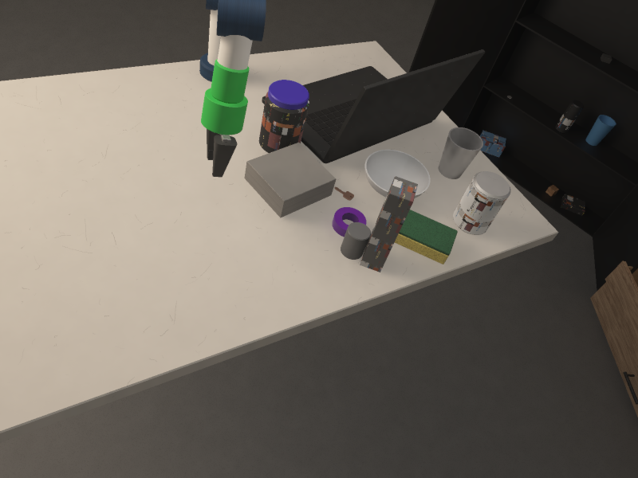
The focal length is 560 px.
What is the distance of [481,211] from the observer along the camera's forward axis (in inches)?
41.40

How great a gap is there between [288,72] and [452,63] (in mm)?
419

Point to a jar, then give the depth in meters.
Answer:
(283, 115), 1.055 meters

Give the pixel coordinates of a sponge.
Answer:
[427, 237]

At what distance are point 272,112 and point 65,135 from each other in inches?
15.52

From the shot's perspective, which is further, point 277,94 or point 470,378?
point 470,378

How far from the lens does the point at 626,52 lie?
212.7cm

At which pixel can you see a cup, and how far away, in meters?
(457, 154), 1.148 meters

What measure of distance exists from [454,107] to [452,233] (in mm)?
1606

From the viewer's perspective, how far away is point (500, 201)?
3.387 feet

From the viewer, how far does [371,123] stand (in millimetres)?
1116

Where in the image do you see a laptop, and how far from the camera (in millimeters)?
[377, 105], 1059 millimeters

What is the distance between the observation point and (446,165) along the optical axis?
1.182m

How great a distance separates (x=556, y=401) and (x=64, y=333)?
1.588 meters

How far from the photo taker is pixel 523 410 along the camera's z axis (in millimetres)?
1778

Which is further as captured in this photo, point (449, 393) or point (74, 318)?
point (449, 393)

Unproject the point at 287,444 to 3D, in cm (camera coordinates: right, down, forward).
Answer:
(-8.8, 57.6, 155.5)

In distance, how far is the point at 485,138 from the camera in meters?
2.603

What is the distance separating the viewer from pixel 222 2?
76.2cm

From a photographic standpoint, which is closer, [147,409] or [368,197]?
[368,197]

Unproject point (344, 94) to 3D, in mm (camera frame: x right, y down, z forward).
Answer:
(61, -341, 1312)
